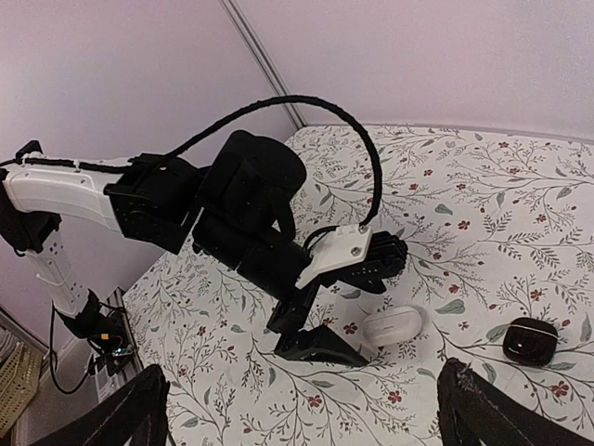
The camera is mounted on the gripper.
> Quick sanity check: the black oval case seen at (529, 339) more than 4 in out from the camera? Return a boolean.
True
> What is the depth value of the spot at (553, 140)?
~15.3 in
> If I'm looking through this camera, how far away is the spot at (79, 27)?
~21.4 in
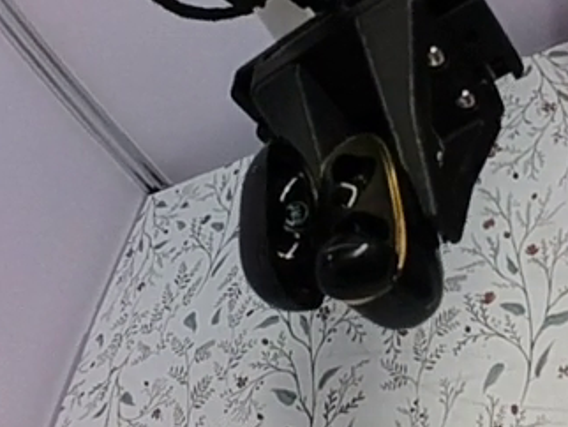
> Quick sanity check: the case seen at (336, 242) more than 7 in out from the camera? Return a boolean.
False
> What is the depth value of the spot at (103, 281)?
~34.9 in
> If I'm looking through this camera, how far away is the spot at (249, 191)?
~6.2 in
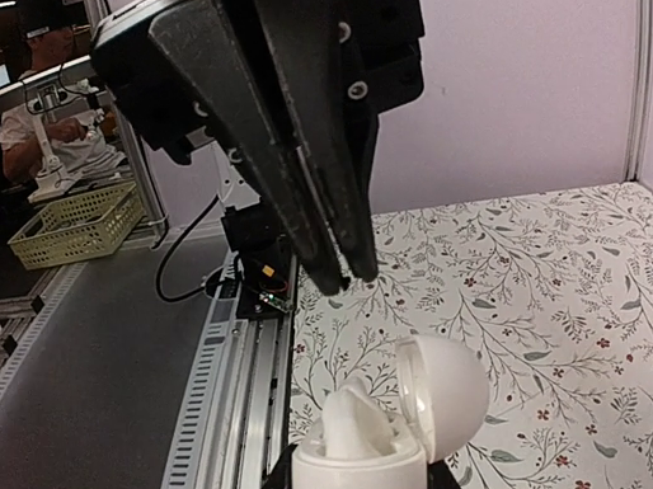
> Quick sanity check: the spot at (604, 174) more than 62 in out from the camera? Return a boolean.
False
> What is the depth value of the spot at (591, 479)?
~12.1 in
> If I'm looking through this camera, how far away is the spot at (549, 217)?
~27.2 in
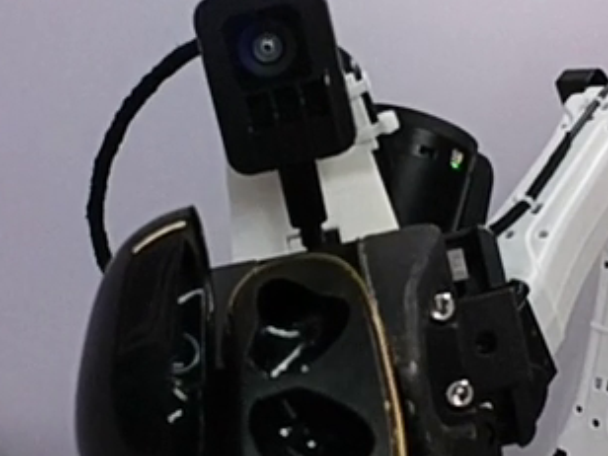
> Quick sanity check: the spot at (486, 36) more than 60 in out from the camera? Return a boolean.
False
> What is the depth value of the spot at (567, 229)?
~13.1 in
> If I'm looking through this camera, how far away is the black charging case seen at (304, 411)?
~3.4 in
